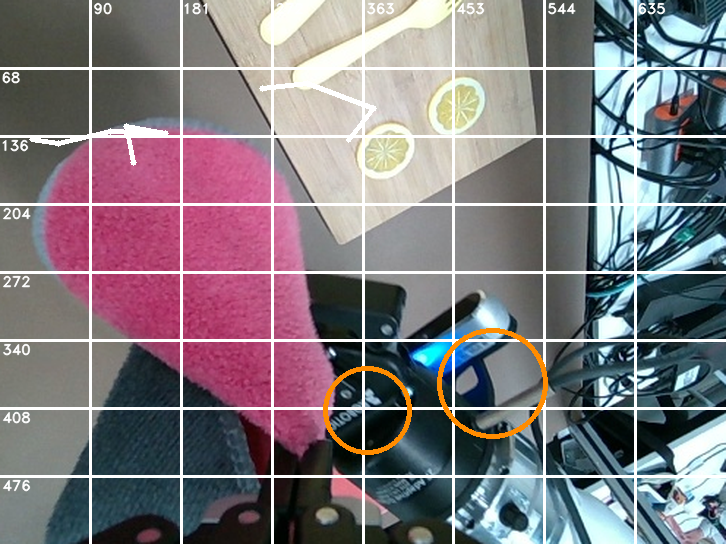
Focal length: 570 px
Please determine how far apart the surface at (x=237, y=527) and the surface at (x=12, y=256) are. 45.4 centimetres
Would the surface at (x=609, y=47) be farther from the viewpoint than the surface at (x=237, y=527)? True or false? true
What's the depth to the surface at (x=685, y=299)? 98.6 centimetres
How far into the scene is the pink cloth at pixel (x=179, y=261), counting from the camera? 15.8 centimetres
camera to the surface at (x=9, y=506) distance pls 69.0 centimetres
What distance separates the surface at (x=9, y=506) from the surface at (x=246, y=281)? 73.0 centimetres
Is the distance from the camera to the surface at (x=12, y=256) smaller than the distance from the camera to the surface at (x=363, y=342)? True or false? false
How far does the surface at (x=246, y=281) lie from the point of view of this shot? 16.0 centimetres
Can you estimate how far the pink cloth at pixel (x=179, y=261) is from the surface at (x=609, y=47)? 56.9 centimetres
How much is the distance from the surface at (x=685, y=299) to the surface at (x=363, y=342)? 92.0 centimetres
